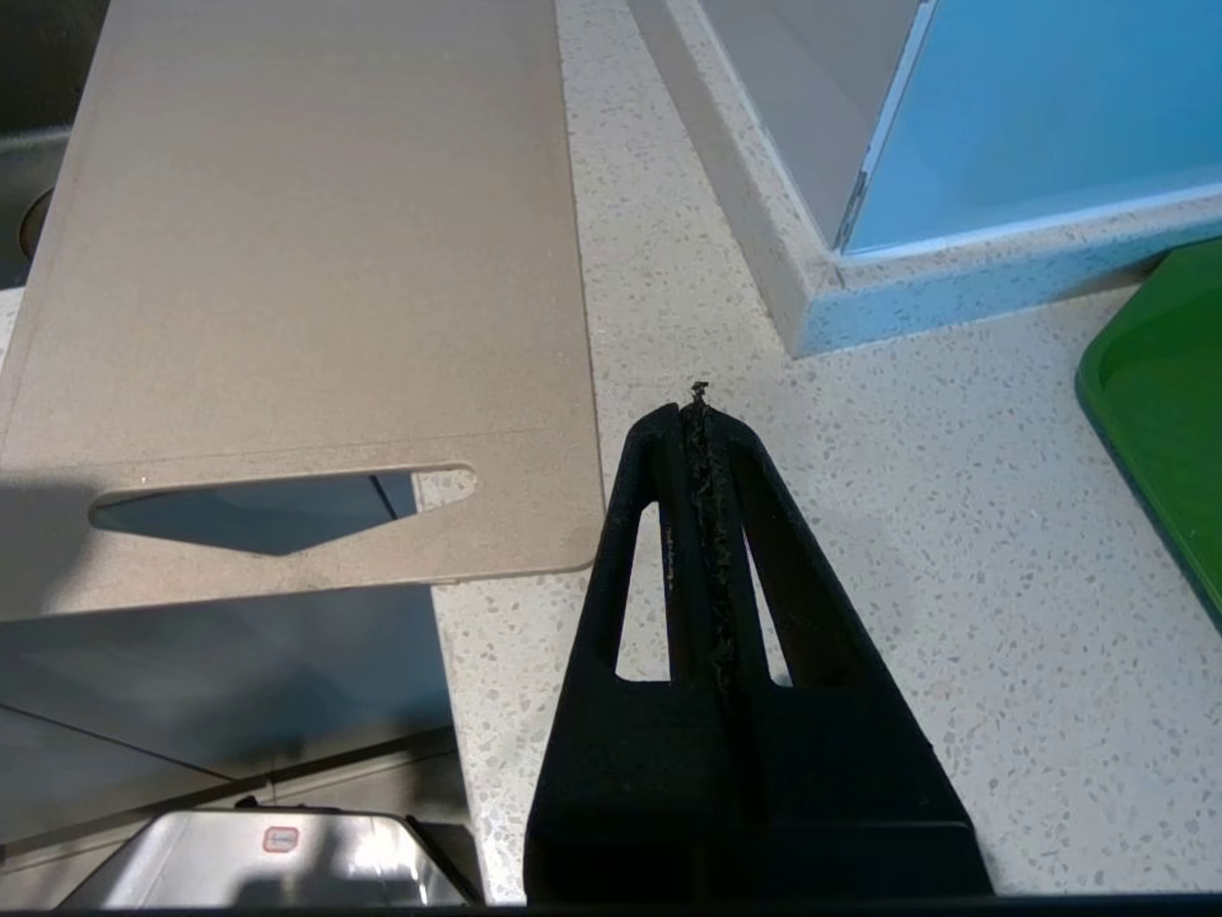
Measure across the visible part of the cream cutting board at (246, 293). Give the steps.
True size ≈ 25.6 cm
Edges: (17, 314), (579, 265)
Size in the image = √((579 − 17)² + (314 − 265)²) = 564 px
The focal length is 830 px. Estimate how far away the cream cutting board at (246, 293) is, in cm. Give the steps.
Distance = focal length × true size ÷ size in the image = 830 × 25.6 ÷ 564 = 37.7 cm
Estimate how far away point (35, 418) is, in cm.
34.4
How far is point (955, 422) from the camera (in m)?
0.354
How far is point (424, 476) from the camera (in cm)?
33.7
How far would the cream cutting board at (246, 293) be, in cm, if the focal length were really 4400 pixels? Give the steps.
Distance = focal length × true size ÷ size in the image = 4400 × 25.6 ÷ 564 = 199.7 cm
